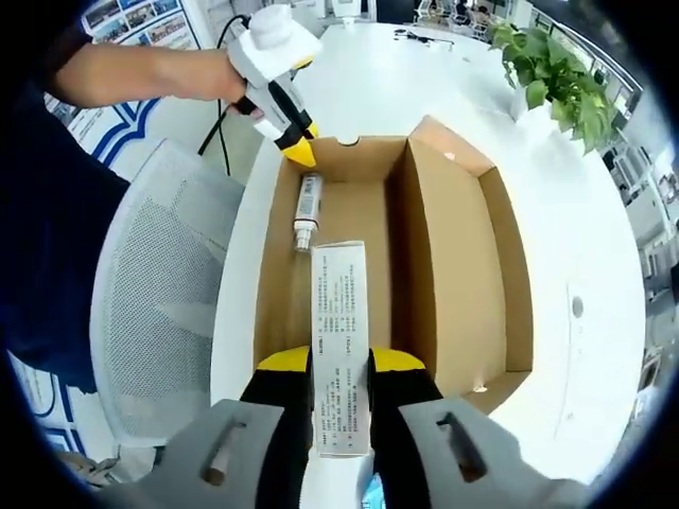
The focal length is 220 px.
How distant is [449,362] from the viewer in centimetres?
15.7

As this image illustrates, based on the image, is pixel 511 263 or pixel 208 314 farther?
pixel 208 314

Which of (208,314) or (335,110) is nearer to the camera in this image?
(208,314)

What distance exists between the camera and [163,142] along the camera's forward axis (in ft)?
0.714

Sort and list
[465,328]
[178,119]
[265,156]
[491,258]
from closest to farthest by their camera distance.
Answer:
[465,328] < [491,258] < [265,156] < [178,119]

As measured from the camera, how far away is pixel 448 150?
257mm

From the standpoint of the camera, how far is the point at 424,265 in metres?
0.198

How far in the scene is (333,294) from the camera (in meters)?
0.109

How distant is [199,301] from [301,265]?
7.01 inches

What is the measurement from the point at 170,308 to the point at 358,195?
12.57 inches

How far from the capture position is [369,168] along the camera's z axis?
291 millimetres

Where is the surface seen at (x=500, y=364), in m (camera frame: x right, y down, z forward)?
(0.194, 0.138, 0.193)

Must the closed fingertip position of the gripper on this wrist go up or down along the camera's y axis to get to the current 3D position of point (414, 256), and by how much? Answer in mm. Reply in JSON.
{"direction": "up", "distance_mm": 49}

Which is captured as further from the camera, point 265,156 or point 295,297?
point 265,156

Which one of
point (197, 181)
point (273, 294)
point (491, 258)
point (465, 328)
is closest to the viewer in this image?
point (465, 328)

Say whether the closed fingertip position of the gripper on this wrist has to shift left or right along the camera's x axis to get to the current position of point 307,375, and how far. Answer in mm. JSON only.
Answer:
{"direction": "left", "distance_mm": 26}

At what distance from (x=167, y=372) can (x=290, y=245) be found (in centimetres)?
25.4

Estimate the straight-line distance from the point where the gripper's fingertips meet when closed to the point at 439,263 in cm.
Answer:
10.7

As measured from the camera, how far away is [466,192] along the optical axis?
10.48 inches

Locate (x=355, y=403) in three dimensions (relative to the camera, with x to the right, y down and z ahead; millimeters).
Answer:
(8, 76, 92)

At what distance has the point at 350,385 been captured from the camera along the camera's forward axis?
0.313 ft

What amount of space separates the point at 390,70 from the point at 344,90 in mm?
201

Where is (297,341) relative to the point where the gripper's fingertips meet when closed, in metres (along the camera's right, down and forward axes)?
(-0.062, 0.054, 0.120)

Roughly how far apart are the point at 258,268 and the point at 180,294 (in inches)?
5.13

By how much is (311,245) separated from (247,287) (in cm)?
10.7

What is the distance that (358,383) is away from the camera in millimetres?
96

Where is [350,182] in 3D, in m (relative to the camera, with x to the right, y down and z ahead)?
(0.015, -0.100, 0.320)
